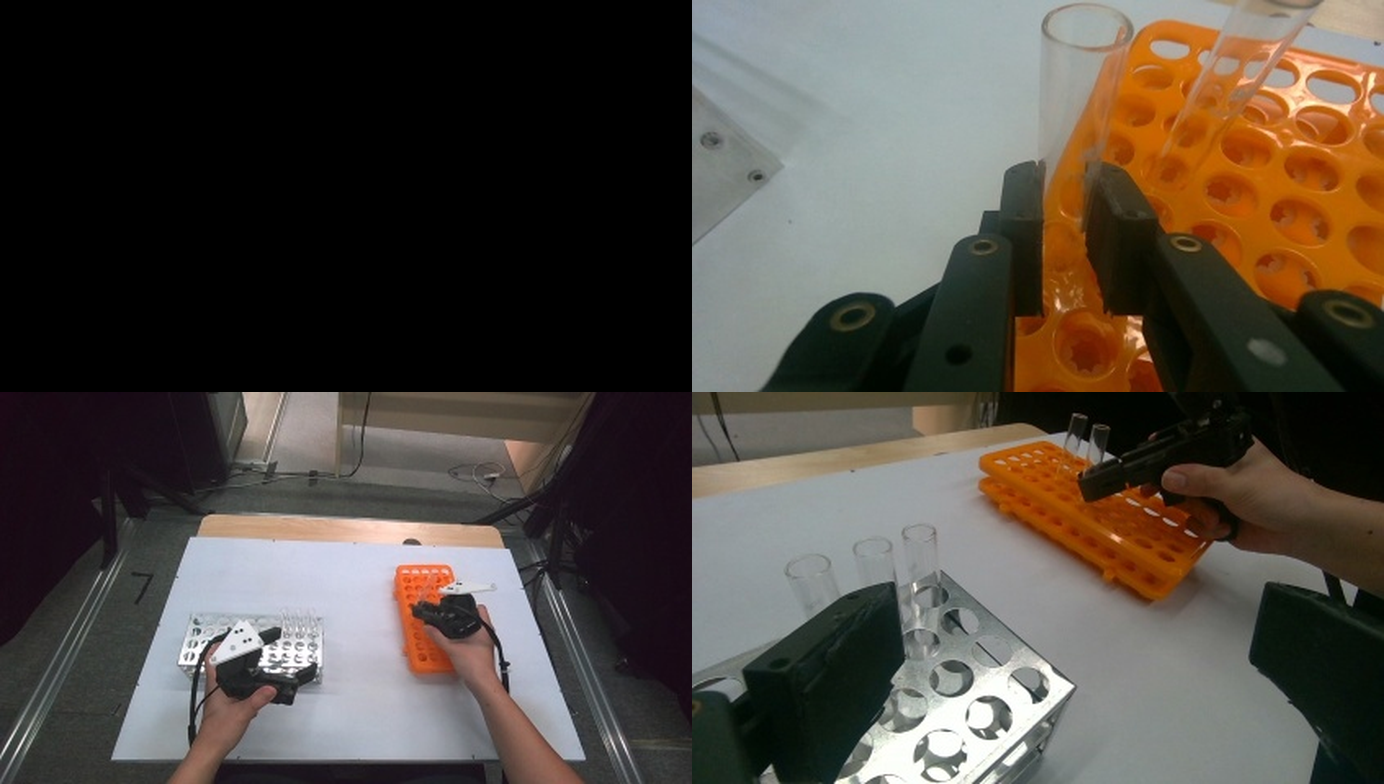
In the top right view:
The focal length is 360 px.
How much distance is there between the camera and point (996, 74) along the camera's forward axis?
0.239 metres

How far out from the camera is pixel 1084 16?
71 mm

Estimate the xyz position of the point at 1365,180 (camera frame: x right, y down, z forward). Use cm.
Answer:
(11.5, -0.5, 12.3)

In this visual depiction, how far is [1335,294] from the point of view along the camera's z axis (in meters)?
0.061

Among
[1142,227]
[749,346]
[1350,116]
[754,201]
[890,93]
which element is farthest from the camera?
[890,93]

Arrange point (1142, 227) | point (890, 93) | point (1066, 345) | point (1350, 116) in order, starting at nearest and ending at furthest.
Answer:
point (1142, 227) < point (1066, 345) < point (1350, 116) < point (890, 93)

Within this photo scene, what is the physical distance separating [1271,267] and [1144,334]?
0.199 feet

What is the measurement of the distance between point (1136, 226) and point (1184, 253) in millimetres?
11

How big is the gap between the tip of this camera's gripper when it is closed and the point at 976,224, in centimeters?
8.0

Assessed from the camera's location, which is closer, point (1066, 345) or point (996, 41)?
point (1066, 345)

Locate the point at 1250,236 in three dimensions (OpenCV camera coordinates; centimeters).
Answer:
(6.9, 1.3, 11.5)

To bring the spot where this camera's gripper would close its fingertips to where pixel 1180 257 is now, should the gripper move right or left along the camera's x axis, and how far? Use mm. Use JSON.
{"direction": "right", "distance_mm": 19}

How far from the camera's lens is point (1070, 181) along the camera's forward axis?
8.5 centimetres

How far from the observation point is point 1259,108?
144 mm

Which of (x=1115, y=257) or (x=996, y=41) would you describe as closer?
(x=1115, y=257)

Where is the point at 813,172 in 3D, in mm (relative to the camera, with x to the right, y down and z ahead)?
(-132, -14, 208)

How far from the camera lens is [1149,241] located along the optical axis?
3.02 inches

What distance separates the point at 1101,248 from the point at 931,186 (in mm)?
133

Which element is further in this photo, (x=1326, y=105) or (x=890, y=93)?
(x=890, y=93)

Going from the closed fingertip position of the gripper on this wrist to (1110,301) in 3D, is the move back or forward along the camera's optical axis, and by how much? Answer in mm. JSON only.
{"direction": "back", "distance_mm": 32}

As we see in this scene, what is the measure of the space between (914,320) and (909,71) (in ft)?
0.735

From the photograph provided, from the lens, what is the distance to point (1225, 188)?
126mm

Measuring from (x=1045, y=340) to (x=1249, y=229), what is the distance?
2.96 inches

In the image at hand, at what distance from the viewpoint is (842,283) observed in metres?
0.171

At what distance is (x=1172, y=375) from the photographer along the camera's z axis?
65 millimetres

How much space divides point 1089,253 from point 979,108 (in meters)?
0.156

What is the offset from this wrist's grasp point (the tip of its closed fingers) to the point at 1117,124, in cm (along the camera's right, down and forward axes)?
(2.3, -3.5, 3.1)
